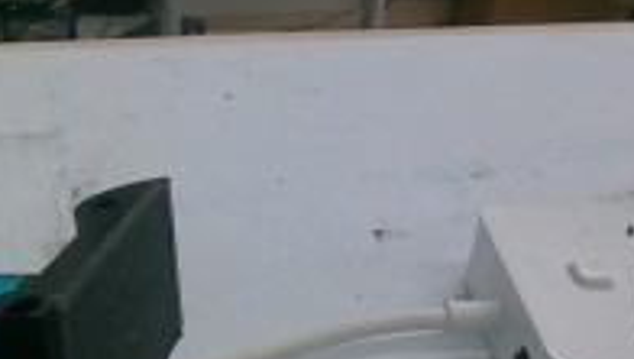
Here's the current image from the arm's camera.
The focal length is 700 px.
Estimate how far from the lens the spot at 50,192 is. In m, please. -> roughly 0.299 metres
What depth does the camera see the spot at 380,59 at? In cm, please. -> roughly 47.3 centimetres
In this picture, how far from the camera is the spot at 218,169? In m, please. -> roughly 0.326 metres
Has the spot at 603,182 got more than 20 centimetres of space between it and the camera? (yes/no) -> yes
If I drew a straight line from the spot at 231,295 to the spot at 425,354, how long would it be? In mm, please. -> roughly 70 millimetres
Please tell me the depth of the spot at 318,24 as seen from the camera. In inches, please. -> roughly 82.0 inches
